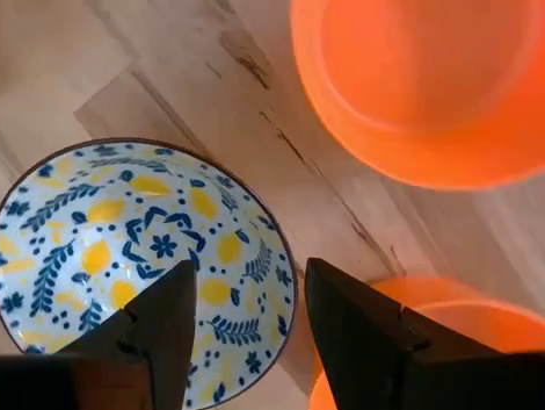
Looking at the picture, are the fingertips to the right or to the left of the orange bowl near (442, 80)?
a: right b: left
Answer:
b
In the camera view, which way is the cream floral bowl near (123, 208) from the orange bowl near (442, 80): left or right?
a: right b: left
Answer:
b
do the fingertips overshoot the orange bowl near (442, 80) when the gripper goes 10 cm forward?
a: No b: Yes
Answer:
b
down or up in the image to bring the gripper closer to the orange bowl near (442, 80)?
a: down b: up
Answer:
b
Which way, up or down in the image, would the cream floral bowl near (123, 208) have to slide to end up at the orange bowl near (442, 80)?
a: down b: up
Answer:
b
In the direction the gripper is pointing, would moving 20 cm leave the fingertips short of the cream floral bowl near (123, 208)?
a: Yes b: No
Answer:
b
